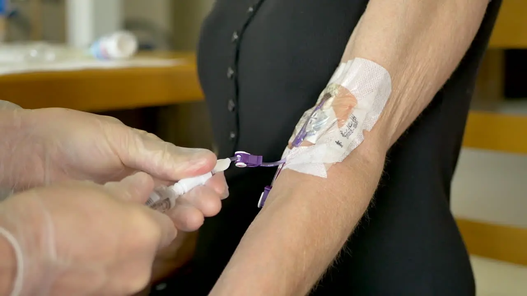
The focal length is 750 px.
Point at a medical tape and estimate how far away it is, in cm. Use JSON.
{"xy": [339, 117], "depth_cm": 66.1}
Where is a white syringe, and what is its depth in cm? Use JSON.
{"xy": [180, 188], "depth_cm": 62.5}
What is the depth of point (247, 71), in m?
0.79
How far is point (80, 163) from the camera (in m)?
0.68
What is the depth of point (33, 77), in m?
0.90
